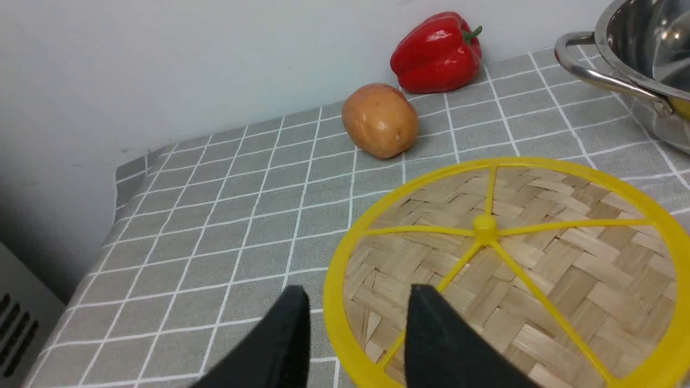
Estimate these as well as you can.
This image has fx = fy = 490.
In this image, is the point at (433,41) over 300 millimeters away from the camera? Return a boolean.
True
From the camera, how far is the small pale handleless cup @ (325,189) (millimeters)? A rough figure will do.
No small pale handleless cup visible
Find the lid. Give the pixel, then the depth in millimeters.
(539,269), 267 millimeters
